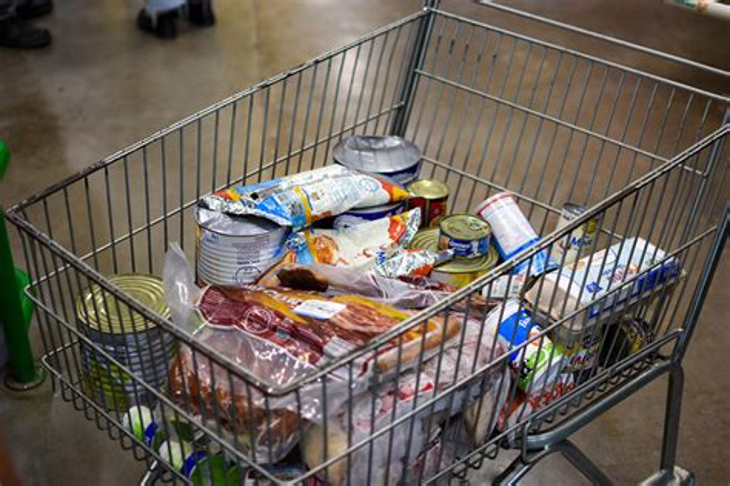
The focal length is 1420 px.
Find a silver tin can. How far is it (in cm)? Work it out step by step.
Pixel: (236, 248)
Edge pixels: (196, 251), (285, 240)
Apparent span = √((285 - 196)² + (251 - 240)²) = 90 px
Real span ≈ 14.6 cm
Depth = focal length × real span / apparent span = 1420 × 14.6 / 90 = 230.4 cm
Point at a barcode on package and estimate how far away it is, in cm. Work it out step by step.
Pixel: (319, 308)
Edge pixels: (294, 309), (345, 306)
Apparent span = √((345 - 294)² + (309 - 306)²) = 51 px
Real span ≈ 7.4 cm
Depth = focal length × real span / apparent span = 1420 × 7.4 / 51 = 206.0 cm
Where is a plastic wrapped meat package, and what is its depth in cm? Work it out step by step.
Pixel: (282, 354)
Edge pixels: (180, 354), (458, 332)
Apparent span = √((458 - 180)² + (354 - 332)²) = 279 px
Real span ≈ 39.2 cm
Depth = focal length × real span / apparent span = 1420 × 39.2 / 279 = 199.5 cm
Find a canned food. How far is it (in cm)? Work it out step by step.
Pixel: (123, 340)
Edge pixels: (122, 408), (125, 274)
Apparent span = √((125 - 122)² + (408 - 274)²) = 134 px
Real span ≈ 20.0 cm
Depth = focal length × real span / apparent span = 1420 × 20.0 / 134 = 211.9 cm
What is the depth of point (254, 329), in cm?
203.2
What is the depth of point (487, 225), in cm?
244.1
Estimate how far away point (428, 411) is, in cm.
200.1
